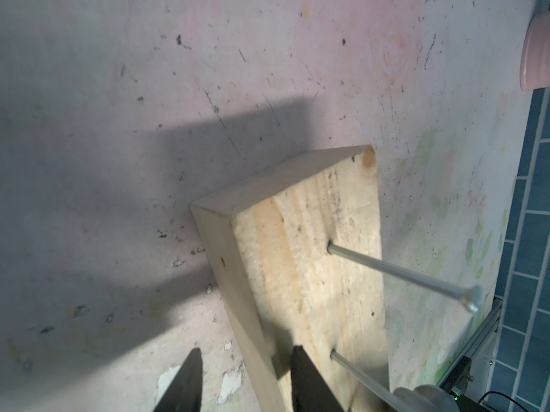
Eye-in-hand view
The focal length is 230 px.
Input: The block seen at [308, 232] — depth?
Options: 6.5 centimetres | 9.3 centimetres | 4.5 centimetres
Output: 9.3 centimetres
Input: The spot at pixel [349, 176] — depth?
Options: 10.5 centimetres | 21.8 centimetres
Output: 10.5 centimetres
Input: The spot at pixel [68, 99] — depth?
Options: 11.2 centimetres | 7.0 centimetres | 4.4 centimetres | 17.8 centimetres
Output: 7.0 centimetres
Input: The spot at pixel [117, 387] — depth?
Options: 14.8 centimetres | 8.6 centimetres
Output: 8.6 centimetres
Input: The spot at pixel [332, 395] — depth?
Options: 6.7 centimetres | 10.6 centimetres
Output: 6.7 centimetres
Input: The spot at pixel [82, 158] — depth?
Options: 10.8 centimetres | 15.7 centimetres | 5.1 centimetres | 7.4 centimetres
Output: 7.4 centimetres
